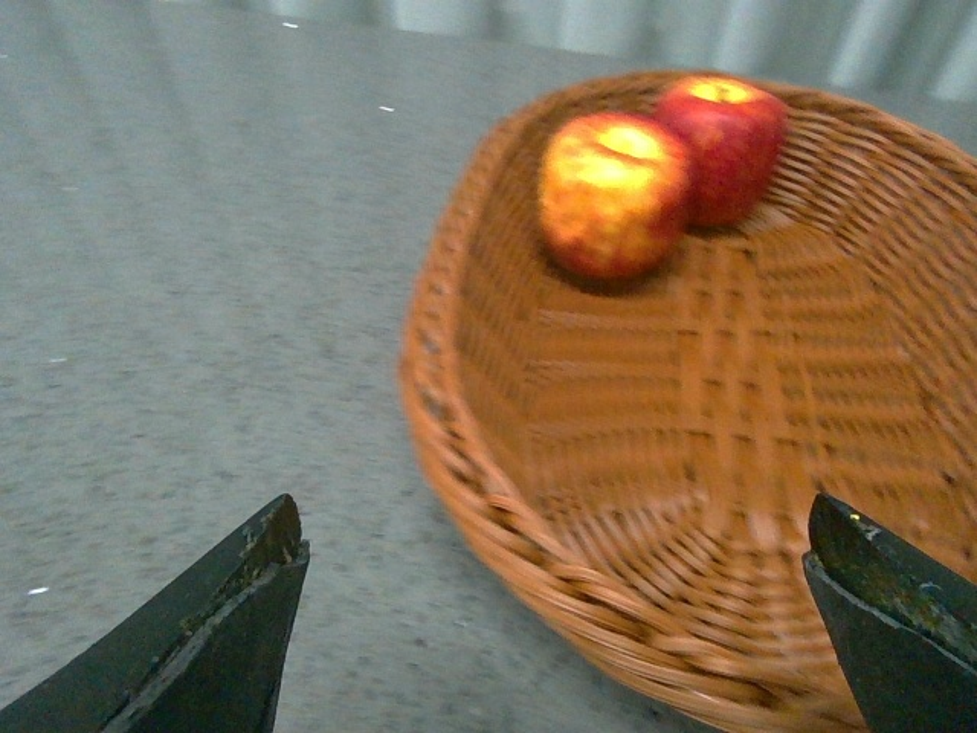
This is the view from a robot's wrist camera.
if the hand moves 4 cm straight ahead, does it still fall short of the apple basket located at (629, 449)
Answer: Yes.
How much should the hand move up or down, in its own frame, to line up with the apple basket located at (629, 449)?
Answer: It's 69 mm down.
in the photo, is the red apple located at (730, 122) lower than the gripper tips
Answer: No.
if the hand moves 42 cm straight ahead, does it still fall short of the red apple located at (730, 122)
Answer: No.
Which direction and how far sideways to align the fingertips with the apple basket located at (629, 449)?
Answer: That's 44 mm right.
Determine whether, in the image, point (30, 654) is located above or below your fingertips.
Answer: In the image, point (30, 654) is below the fingertips.
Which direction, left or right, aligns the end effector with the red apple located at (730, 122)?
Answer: Right, I think.
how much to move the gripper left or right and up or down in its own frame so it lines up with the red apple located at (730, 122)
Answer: Move 106 mm right and 30 mm up.
